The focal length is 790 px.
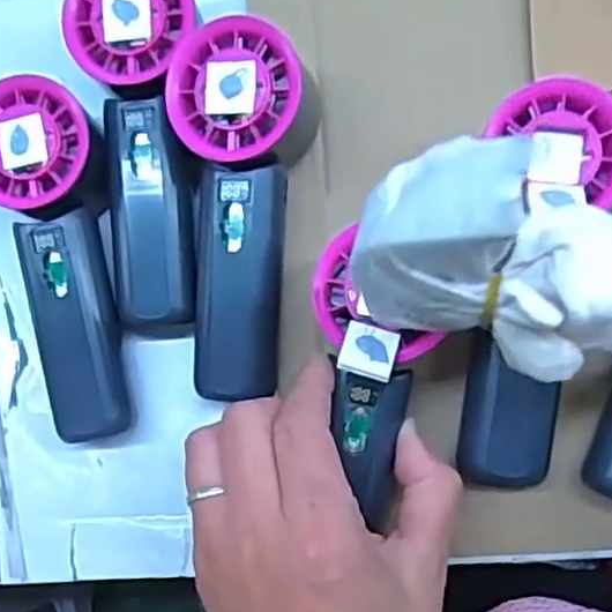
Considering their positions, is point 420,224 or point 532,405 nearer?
point 420,224

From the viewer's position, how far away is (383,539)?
0.969 ft

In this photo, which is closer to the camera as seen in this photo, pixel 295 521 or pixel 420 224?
pixel 420 224

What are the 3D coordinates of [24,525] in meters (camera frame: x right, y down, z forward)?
(-0.136, 0.107, 0.366)

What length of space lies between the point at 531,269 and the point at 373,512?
137mm

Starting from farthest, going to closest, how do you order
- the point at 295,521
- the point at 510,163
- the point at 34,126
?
1. the point at 34,126
2. the point at 295,521
3. the point at 510,163

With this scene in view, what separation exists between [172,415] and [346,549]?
136mm

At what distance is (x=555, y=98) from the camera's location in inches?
12.77

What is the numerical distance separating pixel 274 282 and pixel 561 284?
0.15 m

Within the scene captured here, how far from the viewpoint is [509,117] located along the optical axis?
325 mm

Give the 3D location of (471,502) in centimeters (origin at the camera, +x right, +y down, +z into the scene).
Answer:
(7.3, 8.8, 35.1)

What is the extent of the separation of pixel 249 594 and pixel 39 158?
0.20 metres

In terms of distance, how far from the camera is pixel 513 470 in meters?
0.32

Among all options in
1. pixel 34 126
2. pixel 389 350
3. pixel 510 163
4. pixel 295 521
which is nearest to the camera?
pixel 510 163

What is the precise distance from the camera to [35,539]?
365 mm

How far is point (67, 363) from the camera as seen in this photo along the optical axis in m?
0.34

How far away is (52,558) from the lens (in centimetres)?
36.3

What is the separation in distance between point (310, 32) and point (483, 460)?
21.2cm

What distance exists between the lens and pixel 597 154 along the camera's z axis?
32.0 cm

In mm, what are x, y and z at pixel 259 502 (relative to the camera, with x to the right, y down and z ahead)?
(-17, 70, 276)

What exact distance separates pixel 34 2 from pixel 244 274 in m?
0.19

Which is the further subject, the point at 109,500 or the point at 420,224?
the point at 109,500

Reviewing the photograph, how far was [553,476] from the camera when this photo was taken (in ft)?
1.15
